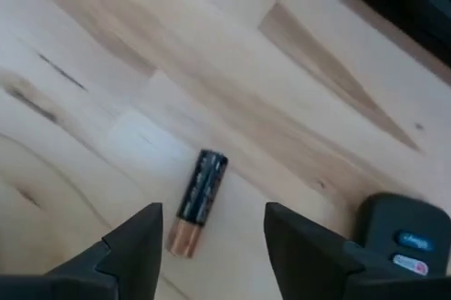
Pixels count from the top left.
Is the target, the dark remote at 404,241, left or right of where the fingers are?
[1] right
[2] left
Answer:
[1] right
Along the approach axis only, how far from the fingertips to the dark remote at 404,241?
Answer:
8 millimetres
